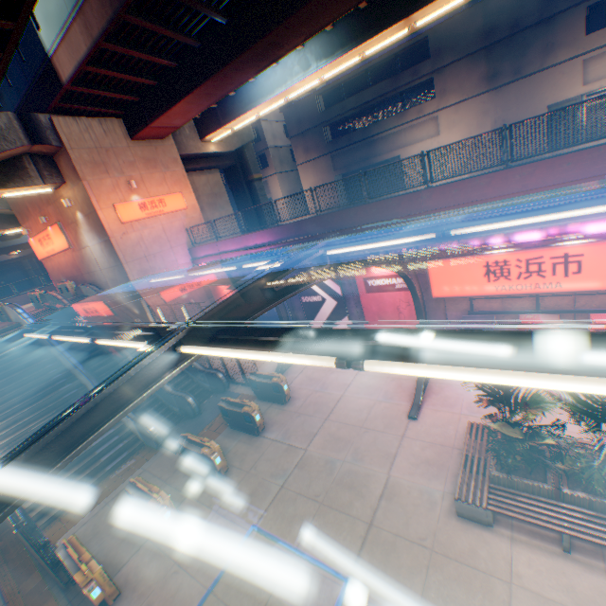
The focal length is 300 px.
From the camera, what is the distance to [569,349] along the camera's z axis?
1582mm

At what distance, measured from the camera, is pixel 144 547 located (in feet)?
29.4

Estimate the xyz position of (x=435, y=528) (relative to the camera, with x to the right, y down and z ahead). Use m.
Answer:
(3.18, 5.43, 7.29)

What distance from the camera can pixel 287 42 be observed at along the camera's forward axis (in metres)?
12.0

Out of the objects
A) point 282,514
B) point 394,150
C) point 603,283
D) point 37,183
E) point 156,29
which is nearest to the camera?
point 282,514

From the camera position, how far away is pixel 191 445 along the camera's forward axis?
10.9 m

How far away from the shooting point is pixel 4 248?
132ft

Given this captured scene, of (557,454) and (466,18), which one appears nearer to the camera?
(557,454)

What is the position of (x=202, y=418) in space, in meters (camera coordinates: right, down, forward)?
(-4.73, 5.44, 14.20)

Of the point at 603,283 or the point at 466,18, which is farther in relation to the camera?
the point at 466,18

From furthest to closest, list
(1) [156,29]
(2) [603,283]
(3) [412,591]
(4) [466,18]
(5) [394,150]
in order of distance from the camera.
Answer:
1. (5) [394,150]
2. (4) [466,18]
3. (1) [156,29]
4. (2) [603,283]
5. (3) [412,591]

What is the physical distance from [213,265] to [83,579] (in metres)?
8.24

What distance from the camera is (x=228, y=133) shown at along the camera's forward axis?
2211 cm

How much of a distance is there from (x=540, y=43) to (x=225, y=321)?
31.7 metres

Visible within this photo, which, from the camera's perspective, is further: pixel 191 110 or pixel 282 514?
pixel 191 110

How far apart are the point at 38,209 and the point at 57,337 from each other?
1983 cm

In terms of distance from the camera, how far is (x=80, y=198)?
16375mm

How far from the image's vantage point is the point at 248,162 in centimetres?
2623

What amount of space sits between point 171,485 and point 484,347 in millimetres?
12526

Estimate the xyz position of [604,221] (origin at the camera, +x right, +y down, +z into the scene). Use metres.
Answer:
(8.90, -2.42, 8.94)

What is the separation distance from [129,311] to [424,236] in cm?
1870

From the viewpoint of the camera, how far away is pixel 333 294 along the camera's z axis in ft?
49.8

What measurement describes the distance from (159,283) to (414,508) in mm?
10254
